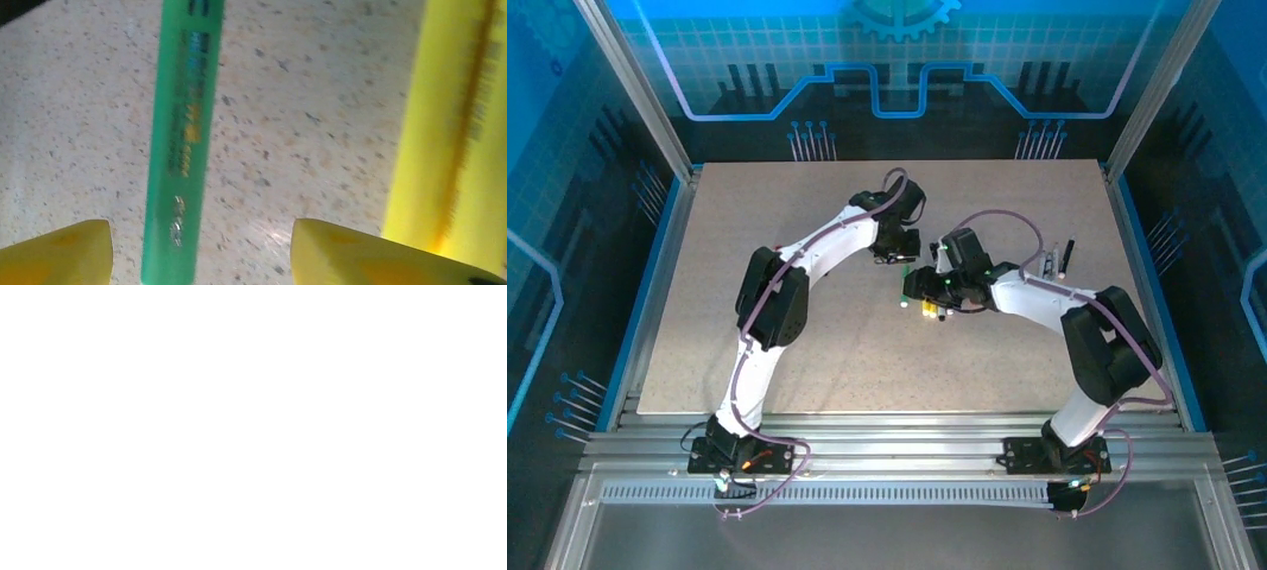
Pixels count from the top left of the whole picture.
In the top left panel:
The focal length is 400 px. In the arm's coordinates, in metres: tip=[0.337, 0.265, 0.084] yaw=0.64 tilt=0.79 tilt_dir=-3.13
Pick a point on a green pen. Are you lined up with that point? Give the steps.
Green pen: pixel (185, 120)
Going straight down, the gripper lands at: (322, 178)
Offset right in the picture ≈ -0.005 m
Offset up in the picture ≈ 0.028 m
Picture right, in the arm's axes = (cos(yaw), sin(yaw)) = (cos(0.64), sin(0.64)) = (0.802, 0.597)
Picture up, in the arm's axes = (-sin(yaw), cos(yaw)) = (-0.597, 0.802)
Move = offset right * picture right + offset up * picture up = -0.005 * (0.802, 0.597) + 0.028 * (-0.597, 0.802) = (-0.021, 0.019) m
Goal = tip + move = (0.337, 0.265) + (-0.021, 0.019) = (0.316, 0.284) m
Distance to move = sqrt((-0.021)^2 + 0.019^2) = 0.028 m
Lined up (within 0.02 m)? 0.028 >= 0.02, so no
